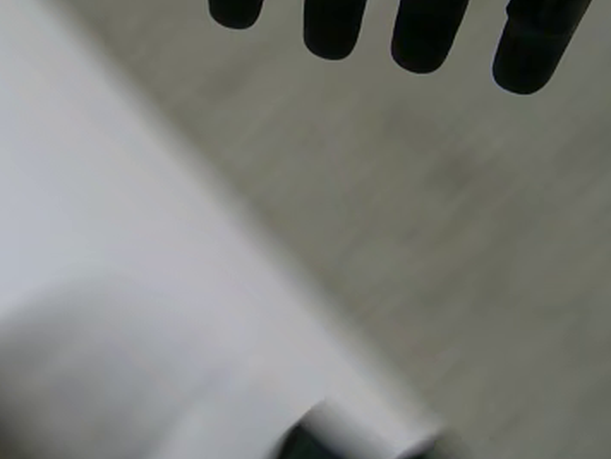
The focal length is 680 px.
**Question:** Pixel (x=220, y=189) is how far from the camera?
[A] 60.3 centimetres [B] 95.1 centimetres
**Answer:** A

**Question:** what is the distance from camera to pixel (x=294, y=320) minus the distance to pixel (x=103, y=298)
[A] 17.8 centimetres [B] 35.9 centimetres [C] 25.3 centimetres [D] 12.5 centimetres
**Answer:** A

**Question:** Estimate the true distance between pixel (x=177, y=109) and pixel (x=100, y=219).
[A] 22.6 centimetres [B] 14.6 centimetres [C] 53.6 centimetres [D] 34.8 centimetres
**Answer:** A

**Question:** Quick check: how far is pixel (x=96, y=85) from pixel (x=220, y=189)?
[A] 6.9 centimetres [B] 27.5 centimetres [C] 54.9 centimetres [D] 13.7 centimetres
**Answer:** D

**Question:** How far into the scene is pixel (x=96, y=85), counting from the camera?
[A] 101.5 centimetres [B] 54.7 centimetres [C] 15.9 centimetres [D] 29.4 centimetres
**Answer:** B

